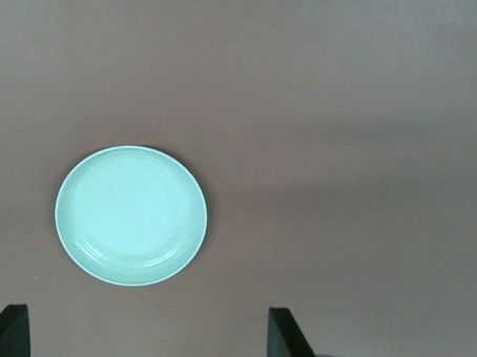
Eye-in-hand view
From the wrist camera view, how far is the blue plate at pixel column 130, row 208 from the fingertips?
A: 15 cm B: 24 cm C: 63 cm D: 39 cm
Answer:
D
